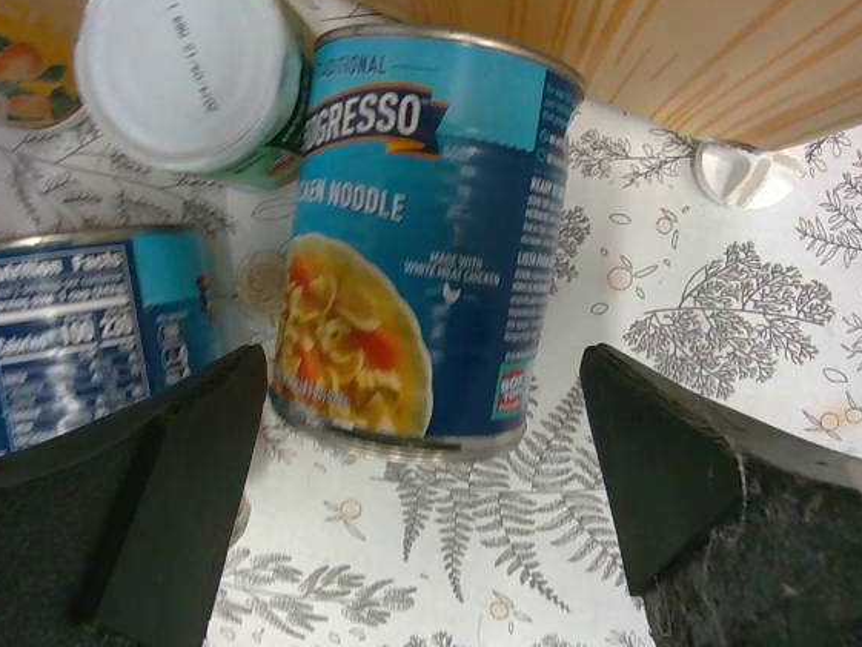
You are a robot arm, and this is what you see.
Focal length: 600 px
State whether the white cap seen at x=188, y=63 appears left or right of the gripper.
Left.
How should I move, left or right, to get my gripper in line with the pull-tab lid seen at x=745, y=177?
Right.
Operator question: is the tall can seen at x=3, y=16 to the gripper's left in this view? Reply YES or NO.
YES.
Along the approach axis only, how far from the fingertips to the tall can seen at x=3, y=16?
Approx. 104 millimeters.
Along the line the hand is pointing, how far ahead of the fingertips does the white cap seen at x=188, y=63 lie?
Approx. 77 millimeters.
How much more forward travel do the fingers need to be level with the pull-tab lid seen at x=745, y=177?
Approx. 76 millimeters.
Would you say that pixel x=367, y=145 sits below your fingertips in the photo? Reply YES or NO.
NO.
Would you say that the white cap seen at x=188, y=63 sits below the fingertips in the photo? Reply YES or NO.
NO.
